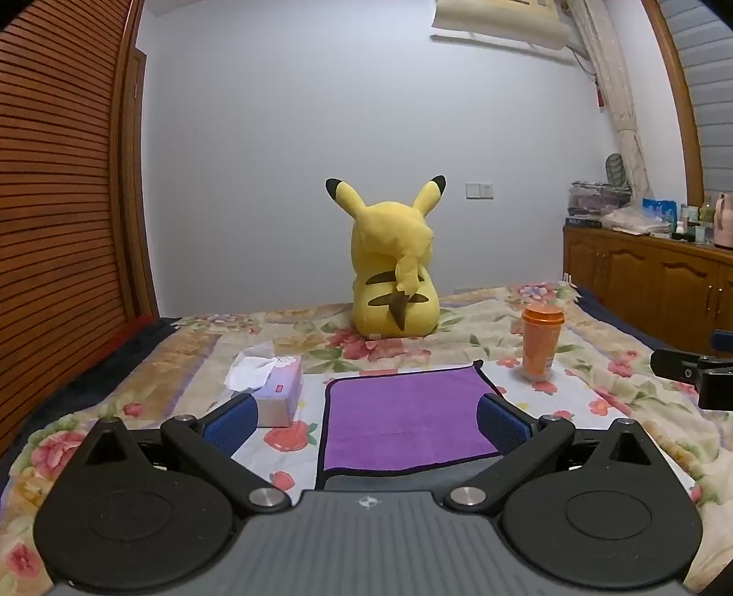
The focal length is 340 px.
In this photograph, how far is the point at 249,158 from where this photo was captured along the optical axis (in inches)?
65.09

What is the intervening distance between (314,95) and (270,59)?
15.01 inches

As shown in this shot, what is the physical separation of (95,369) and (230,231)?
4.390 ft

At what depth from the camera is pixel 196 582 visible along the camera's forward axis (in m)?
0.036

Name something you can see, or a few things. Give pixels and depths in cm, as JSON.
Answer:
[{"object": "orange cup", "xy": [542, 342], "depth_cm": 55.7}, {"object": "yellow plush toy", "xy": [394, 271], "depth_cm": 87.1}, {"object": "towel", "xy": [408, 422], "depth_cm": 49.3}, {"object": "tissue box", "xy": [270, 390], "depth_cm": 49.3}, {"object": "bed", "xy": [642, 413], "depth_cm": 43.5}]

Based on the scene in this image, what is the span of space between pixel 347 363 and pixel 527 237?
5.376 feet

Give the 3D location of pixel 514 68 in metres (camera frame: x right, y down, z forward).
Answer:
(0.906, -1.568, 1.575)

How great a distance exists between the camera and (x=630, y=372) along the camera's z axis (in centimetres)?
59.1

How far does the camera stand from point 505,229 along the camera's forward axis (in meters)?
1.878

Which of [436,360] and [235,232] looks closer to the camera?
[436,360]

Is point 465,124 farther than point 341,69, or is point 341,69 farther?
point 465,124

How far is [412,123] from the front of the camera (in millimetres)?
1671

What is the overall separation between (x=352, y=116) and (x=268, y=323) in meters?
1.282

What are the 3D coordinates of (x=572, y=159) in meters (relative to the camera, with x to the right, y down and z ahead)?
(1.301, -1.020, 1.745)

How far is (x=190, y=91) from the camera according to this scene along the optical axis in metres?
1.483

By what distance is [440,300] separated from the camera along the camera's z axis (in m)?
1.177

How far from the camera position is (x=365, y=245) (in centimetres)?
84.6
